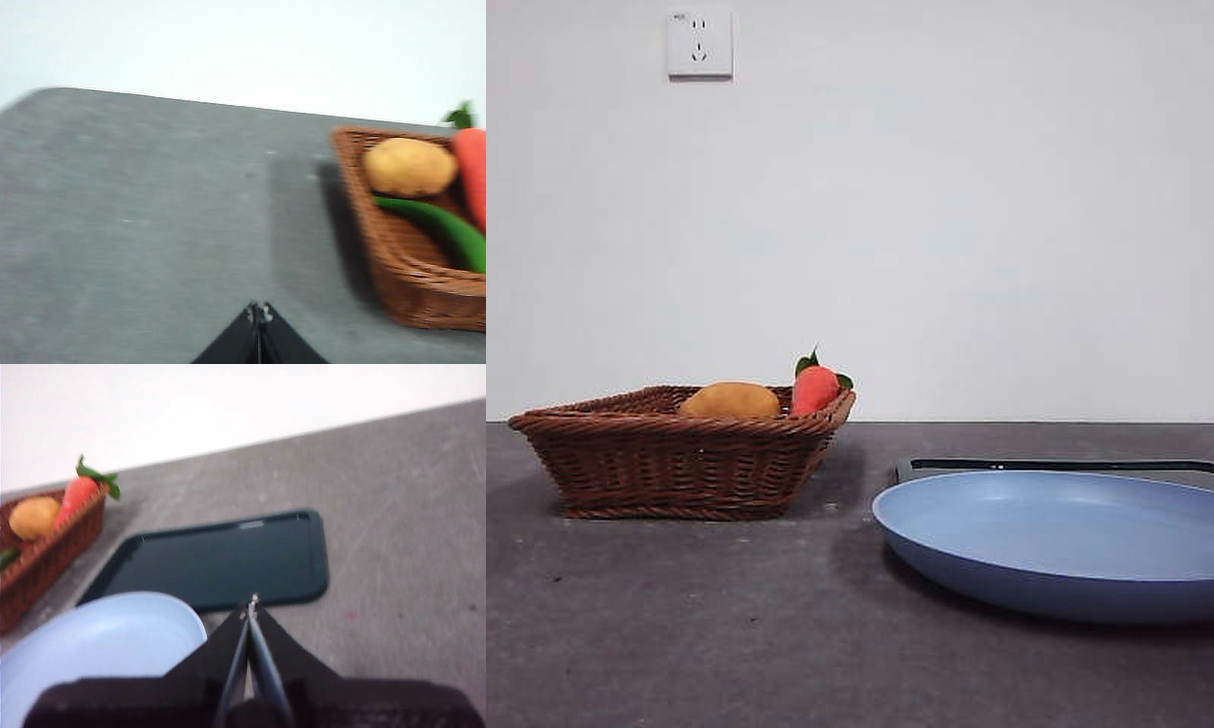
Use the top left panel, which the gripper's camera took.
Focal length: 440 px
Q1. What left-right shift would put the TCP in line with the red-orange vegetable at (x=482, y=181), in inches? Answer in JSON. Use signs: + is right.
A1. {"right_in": 8.9}

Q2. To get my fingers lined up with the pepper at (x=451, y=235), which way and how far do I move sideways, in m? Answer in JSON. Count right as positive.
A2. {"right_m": 0.163}

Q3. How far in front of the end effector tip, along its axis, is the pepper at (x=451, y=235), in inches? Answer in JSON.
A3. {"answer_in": 9.3}

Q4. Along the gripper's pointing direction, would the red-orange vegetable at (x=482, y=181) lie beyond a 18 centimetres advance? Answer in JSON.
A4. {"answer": true}

